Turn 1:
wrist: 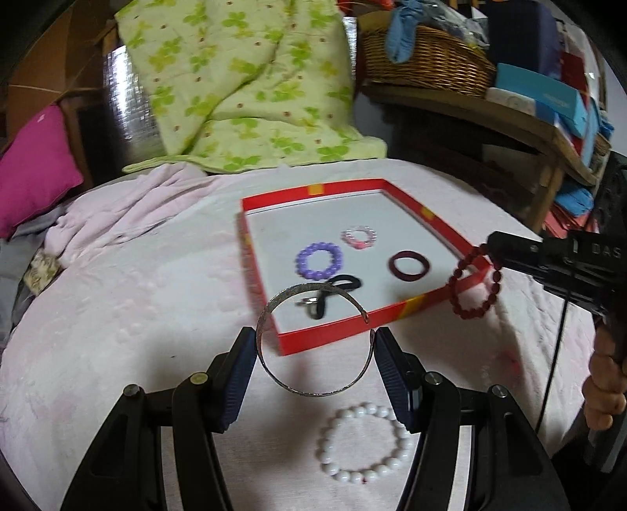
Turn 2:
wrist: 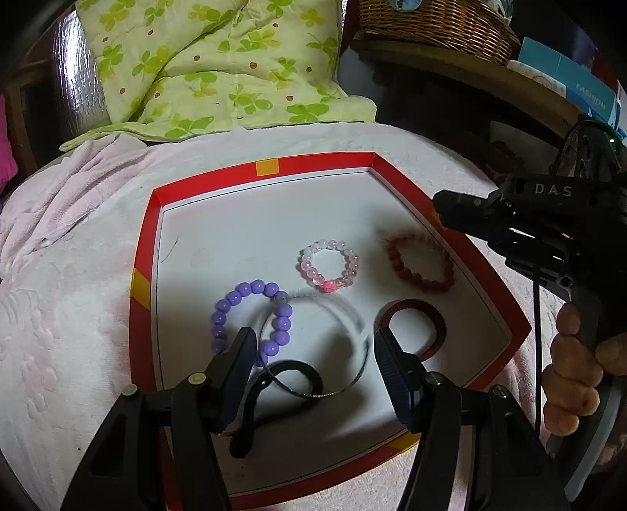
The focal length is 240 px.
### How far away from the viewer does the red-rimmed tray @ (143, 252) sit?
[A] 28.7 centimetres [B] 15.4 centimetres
[B]

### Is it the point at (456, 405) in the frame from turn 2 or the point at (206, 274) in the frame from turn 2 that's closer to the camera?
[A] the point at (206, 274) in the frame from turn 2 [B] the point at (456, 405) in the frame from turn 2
[B]

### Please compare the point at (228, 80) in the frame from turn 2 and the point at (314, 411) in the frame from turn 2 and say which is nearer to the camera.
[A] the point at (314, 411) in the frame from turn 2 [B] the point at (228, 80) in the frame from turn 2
[A]

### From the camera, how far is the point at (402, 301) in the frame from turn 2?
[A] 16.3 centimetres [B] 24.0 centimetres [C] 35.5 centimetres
[A]

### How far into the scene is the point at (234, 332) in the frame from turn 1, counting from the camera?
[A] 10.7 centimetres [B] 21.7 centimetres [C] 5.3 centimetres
[B]

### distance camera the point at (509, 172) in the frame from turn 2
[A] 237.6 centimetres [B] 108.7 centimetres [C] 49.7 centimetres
[C]

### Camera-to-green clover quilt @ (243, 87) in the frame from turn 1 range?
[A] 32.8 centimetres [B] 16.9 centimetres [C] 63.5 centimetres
[C]

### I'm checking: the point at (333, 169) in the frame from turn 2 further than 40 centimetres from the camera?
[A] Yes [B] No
[B]

